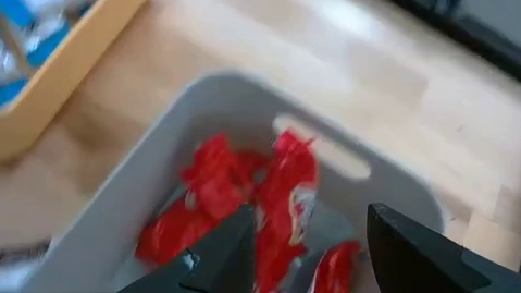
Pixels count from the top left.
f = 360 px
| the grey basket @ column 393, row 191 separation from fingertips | 3.4 in |
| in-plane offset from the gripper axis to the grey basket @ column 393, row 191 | 1.7 in to the right; 0.9 in down |
